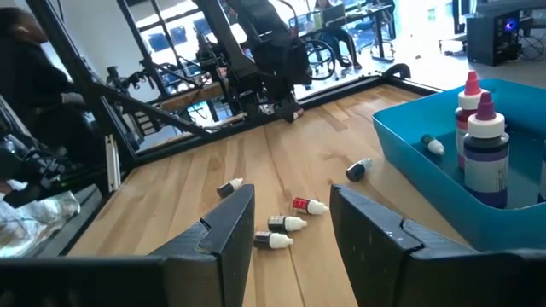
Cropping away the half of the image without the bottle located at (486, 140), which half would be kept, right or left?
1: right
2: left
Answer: 1: right
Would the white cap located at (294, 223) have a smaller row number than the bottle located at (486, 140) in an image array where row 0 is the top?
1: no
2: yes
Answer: 1: no
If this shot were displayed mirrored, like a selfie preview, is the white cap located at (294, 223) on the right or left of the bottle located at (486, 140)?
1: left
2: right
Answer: 2: right
